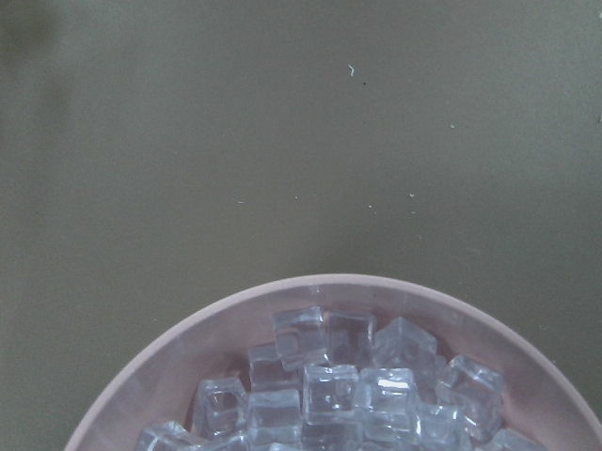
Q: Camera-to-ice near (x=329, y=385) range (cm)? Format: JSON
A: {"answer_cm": 18.8}
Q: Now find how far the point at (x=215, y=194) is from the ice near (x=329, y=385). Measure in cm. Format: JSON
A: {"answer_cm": 12.8}
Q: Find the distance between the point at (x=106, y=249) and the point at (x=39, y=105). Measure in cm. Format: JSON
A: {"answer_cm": 9.9}
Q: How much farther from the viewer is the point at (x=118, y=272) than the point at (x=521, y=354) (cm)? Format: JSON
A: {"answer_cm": 8.5}
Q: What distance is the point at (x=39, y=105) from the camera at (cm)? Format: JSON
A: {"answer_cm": 26.4}
